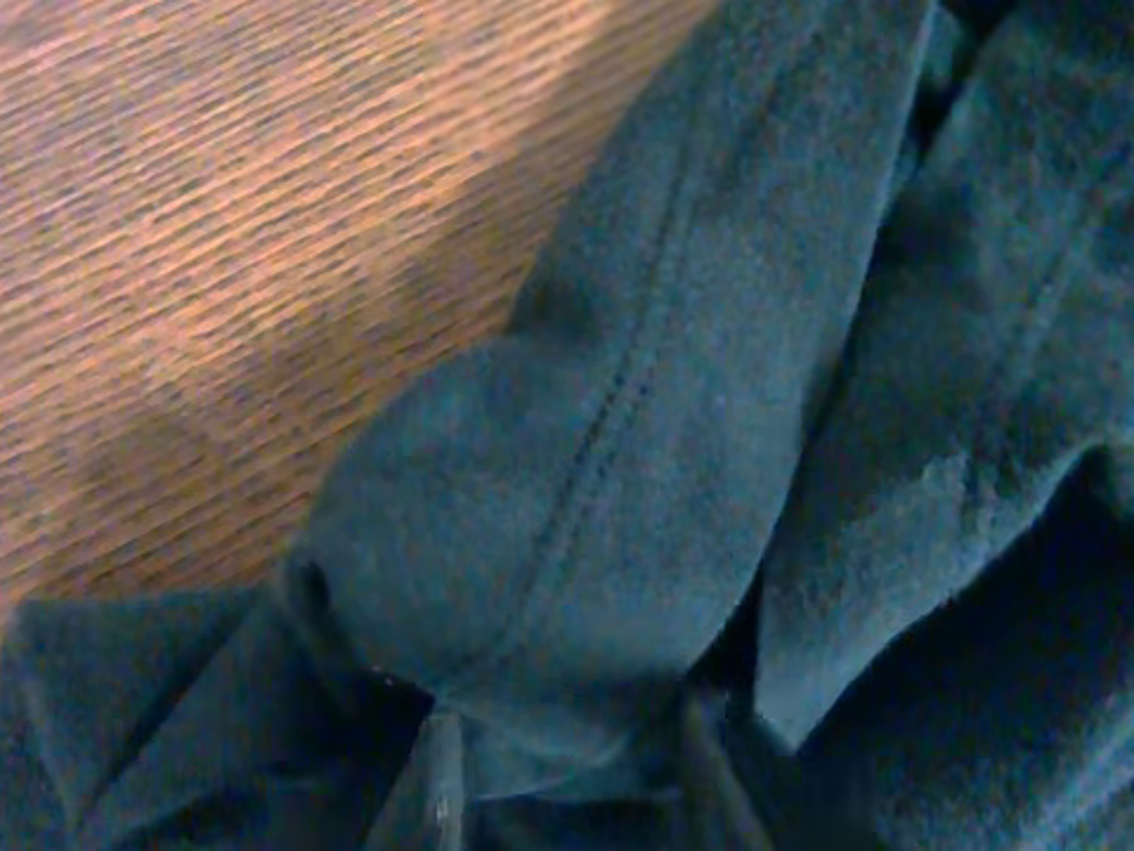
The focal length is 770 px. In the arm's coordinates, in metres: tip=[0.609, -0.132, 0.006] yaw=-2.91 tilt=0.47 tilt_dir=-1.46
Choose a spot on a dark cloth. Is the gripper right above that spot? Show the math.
Dark cloth: pixel (598, 473)
Where the gripper would land: (570, 698)
Offset right in the image ~ 0.003 m
Offset up in the image ~ 0.028 m
Image right, in the arm's axes = (cos(yaw), sin(yaw)) = (cos(-2.91), sin(-2.91)) = (-0.973, -0.230)
Image up, in the arm's axes = (-sin(yaw), cos(yaw)) = (0.230, -0.973)
Move = offset right * image right + offset up * image up = 0.003 * (-0.973, -0.230) + 0.028 * (0.230, -0.973) = (0.004, -0.028) m
Target = tip + move = (0.609, -0.132) + (0.004, -0.028) = (0.613, -0.160) m
Length of the move = sqrt(0.004**2 + (-0.028)**2) = 0.028 m
Lined up (within 0.02 m)? 0.028 >= 0.02, so no
